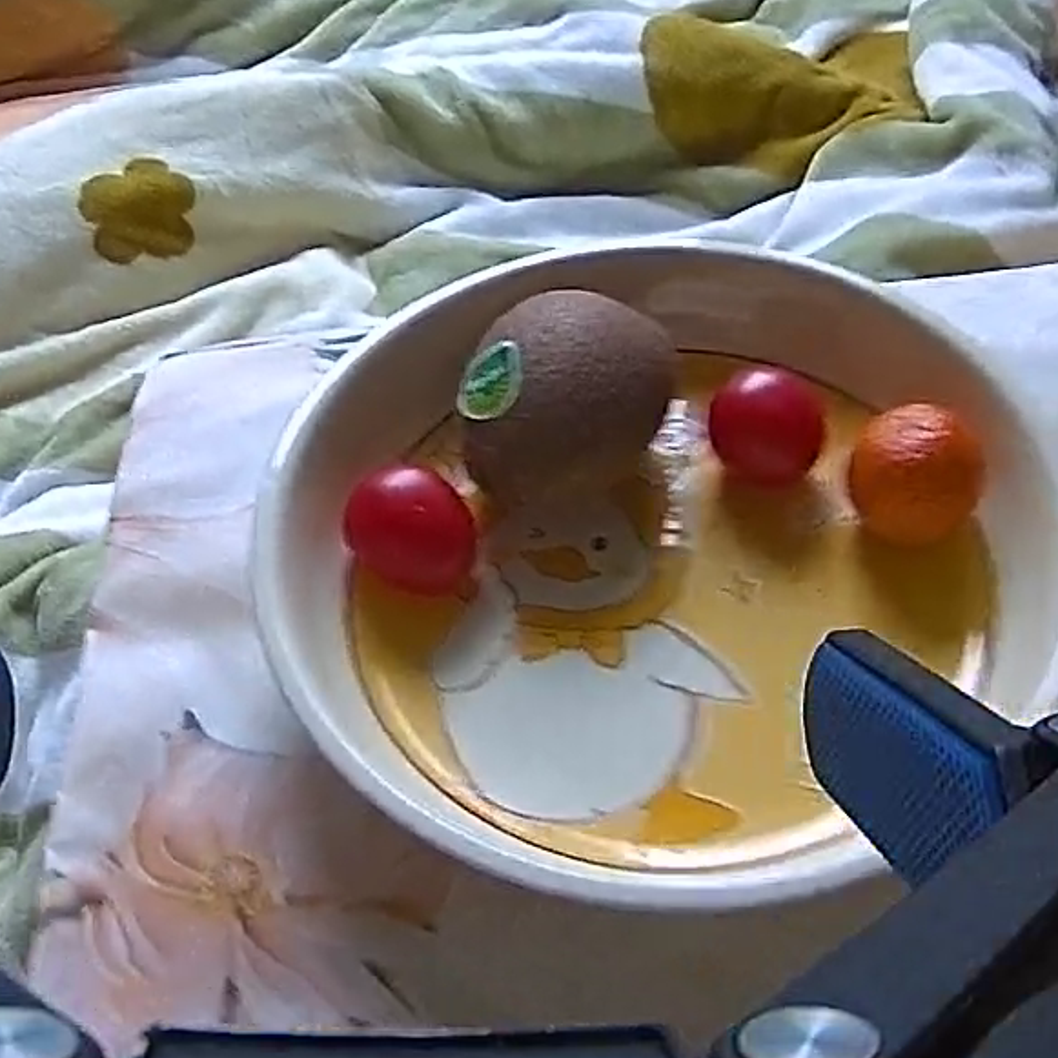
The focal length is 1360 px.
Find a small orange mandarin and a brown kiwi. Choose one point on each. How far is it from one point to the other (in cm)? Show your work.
Small orange mandarin: at (918, 470), depth ≈ 29.9 cm
Brown kiwi: at (572, 365), depth ≈ 31.9 cm
Gap in the image plane ≈ 8.4 cm
Depth gap = 31.9 - 29.9 = 2.0 cm
Total distance = √(gap in the image plane² + depth gap²) = √(8.4² + 2.0²) = 8.6 cm
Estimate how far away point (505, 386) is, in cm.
31.8
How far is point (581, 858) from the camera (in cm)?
26.2
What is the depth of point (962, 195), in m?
0.599
